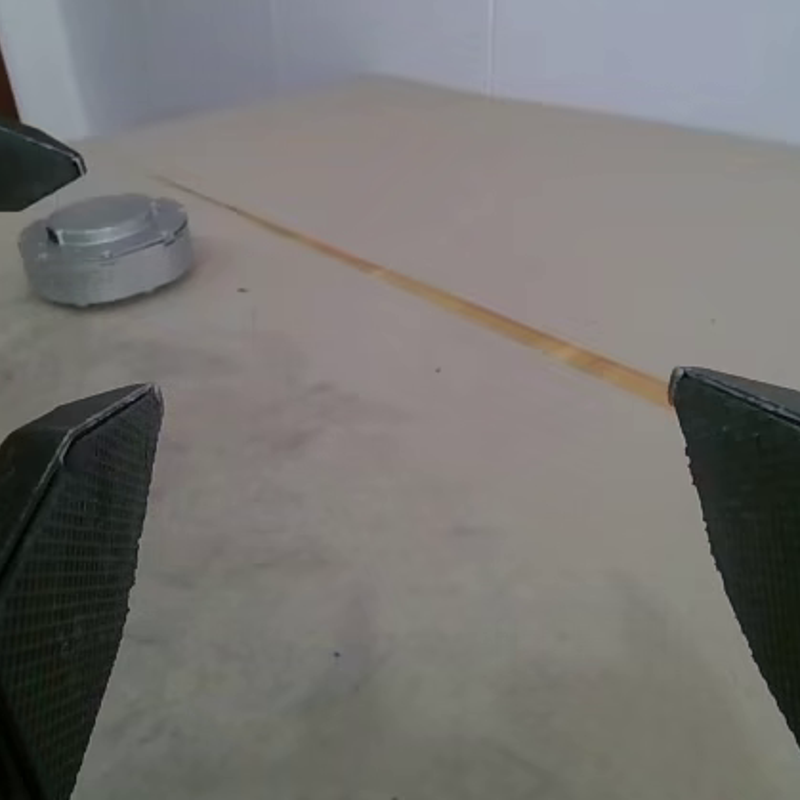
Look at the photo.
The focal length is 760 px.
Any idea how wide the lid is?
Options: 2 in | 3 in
3 in
